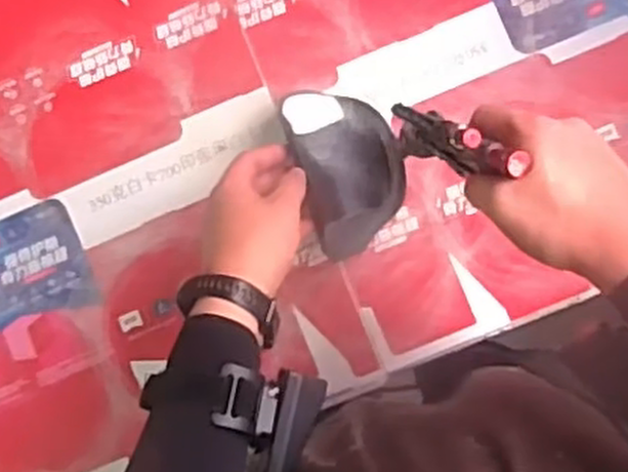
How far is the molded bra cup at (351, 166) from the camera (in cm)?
67.7
